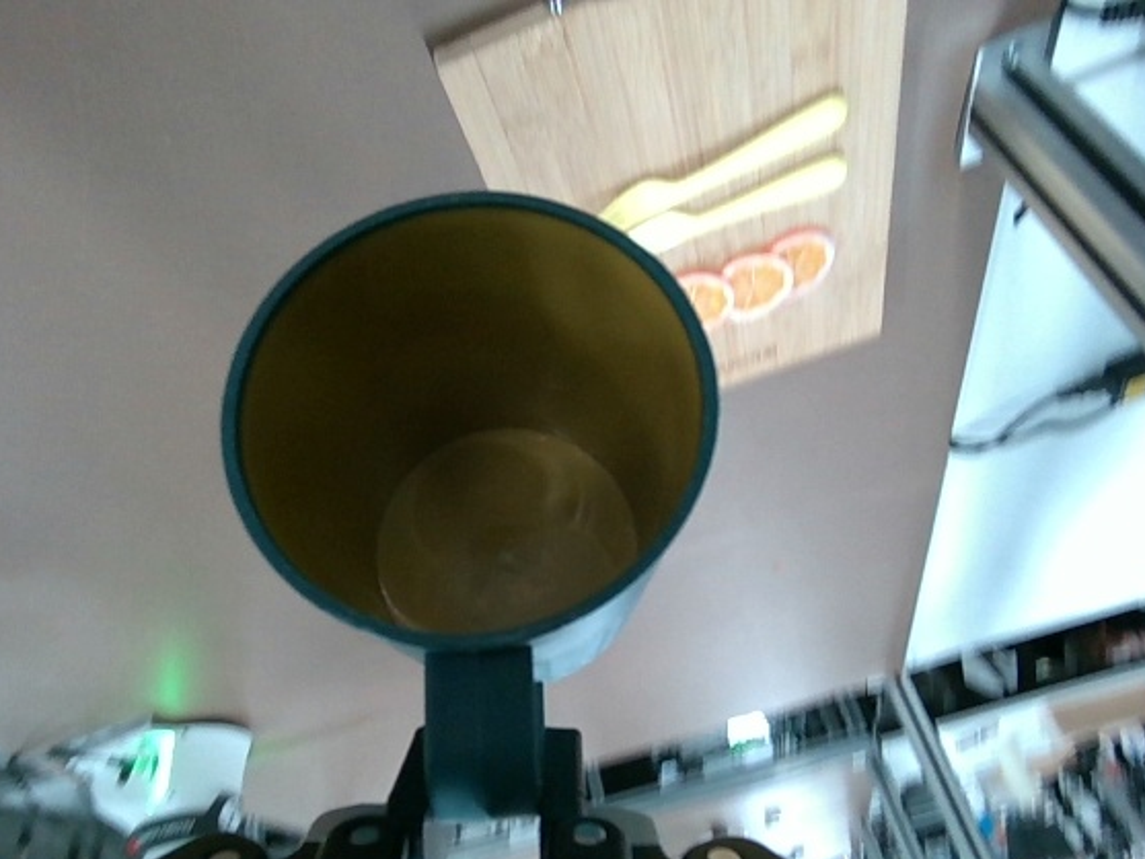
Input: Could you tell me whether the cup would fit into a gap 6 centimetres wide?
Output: no
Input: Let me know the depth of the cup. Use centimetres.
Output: The camera is separated from the cup by 21.6 centimetres.
